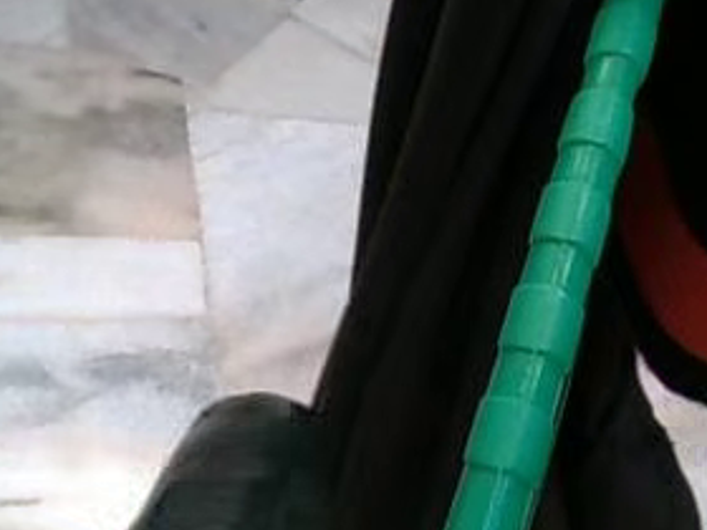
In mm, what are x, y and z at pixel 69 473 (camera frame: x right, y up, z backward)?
(-257, -191, -941)

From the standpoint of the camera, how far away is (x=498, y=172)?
112 millimetres

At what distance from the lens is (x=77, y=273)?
109.5 cm

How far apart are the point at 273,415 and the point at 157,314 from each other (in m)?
0.99

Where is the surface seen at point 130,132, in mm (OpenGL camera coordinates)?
(-256, 150, -1246)

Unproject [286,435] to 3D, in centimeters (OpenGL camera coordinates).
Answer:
(-0.5, -1.4, -8.4)

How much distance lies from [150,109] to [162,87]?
45 mm

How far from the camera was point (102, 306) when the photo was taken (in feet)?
3.51

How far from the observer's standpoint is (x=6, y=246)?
111.7 centimetres

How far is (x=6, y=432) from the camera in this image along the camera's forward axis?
96.8cm

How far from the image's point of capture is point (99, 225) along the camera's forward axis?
114.2cm

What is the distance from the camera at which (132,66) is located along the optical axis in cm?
132.4

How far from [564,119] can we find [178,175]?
3.662 feet

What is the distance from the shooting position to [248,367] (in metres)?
1.02

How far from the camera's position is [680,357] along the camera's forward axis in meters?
0.13
